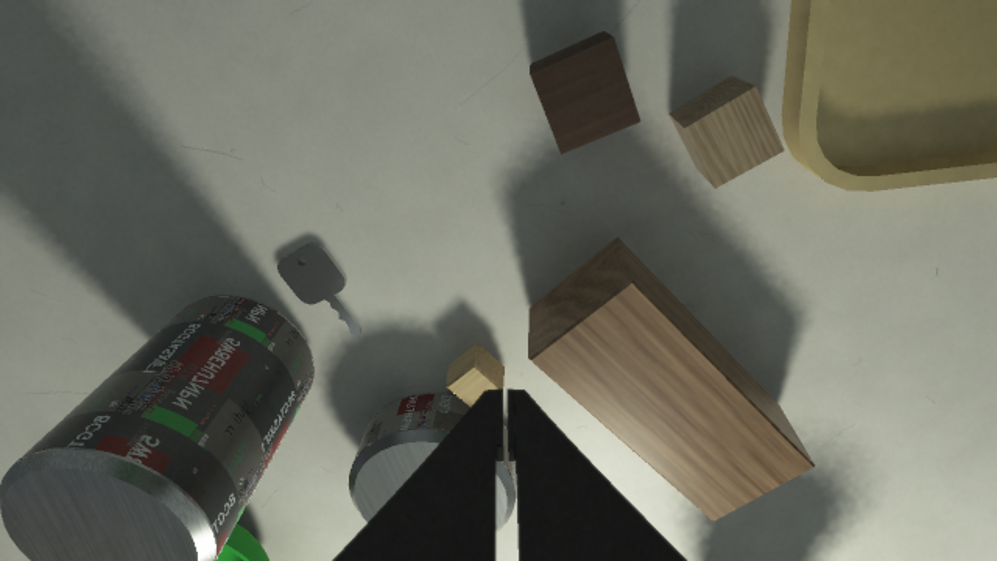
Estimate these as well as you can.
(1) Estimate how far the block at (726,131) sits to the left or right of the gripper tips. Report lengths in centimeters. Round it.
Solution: 8 centimeters right
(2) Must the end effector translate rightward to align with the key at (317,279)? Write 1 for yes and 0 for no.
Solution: 0
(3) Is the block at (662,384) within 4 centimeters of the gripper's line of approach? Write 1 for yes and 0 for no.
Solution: 0
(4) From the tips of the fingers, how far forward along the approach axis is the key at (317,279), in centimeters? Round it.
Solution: Around 13 centimeters
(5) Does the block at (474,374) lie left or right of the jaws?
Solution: Left
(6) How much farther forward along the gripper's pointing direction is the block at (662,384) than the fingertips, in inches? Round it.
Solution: Around 3 inches
